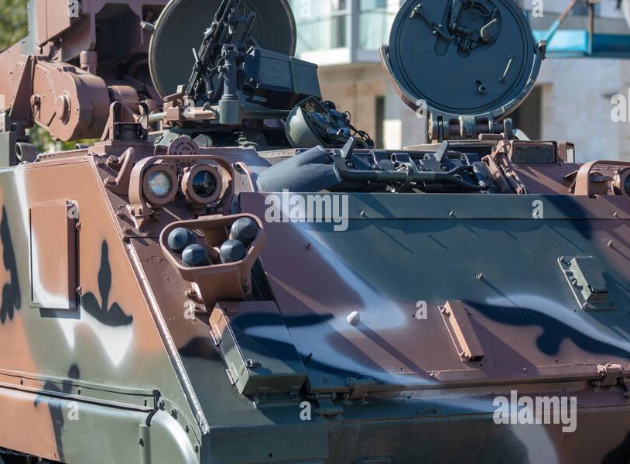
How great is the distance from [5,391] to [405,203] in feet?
7.74

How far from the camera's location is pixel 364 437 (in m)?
6.68

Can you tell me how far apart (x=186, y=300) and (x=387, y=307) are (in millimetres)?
990

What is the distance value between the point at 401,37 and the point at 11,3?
815 inches

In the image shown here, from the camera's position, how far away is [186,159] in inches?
282

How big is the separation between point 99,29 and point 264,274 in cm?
458

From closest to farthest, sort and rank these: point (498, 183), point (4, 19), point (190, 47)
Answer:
point (498, 183) → point (190, 47) → point (4, 19)

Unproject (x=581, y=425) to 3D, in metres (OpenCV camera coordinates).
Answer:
(1.26, 0.92, 7.16)

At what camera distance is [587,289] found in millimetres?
7619

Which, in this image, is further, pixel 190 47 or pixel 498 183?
pixel 190 47

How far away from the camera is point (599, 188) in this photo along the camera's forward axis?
831 cm

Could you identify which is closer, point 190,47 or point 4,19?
point 190,47

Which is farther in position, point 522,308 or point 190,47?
point 190,47

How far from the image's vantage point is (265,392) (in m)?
6.47

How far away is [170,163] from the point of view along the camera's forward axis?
7.11 m

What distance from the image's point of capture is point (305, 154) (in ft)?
25.2

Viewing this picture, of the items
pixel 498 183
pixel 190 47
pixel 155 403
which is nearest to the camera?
pixel 155 403

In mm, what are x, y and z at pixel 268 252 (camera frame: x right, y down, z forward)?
(-218, 95, 7170)

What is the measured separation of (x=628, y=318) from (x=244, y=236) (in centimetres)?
218

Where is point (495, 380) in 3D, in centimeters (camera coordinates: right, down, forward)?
(83, 69, 699)

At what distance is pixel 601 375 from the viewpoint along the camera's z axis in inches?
285

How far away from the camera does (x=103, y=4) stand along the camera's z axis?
10.9 m

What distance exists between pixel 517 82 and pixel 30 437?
392cm
